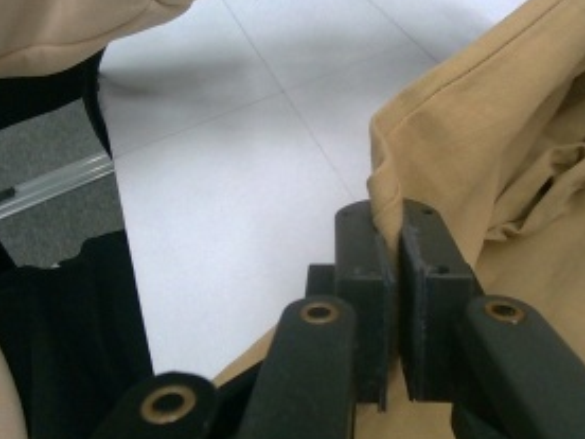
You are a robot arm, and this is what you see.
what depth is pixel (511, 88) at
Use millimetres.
Looks like 132 millimetres.

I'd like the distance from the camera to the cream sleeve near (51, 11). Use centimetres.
Roughly 24.5 centimetres.

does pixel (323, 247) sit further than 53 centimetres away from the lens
No.

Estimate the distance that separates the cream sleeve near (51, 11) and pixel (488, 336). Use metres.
Best guess: 0.265 metres.

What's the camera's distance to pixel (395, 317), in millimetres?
I'd estimate 82 millimetres.

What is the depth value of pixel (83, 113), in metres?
Close to 1.409 metres.

